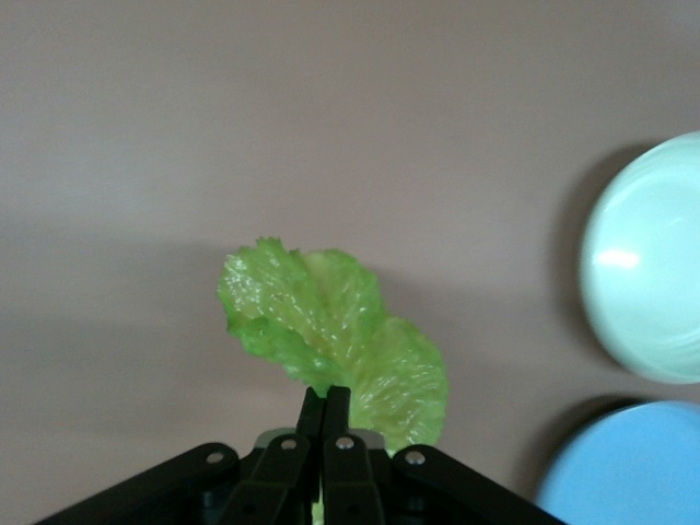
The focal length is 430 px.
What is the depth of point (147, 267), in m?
0.301
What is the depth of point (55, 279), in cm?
29.2
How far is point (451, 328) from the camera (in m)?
0.339
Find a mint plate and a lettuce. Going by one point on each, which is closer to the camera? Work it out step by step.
Mint plate: at (648, 275), depth: about 35.4 cm
Lettuce: at (333, 334), depth: about 16.2 cm
Compare the depths: 16.2 < 35.4
Closer to the camera: lettuce
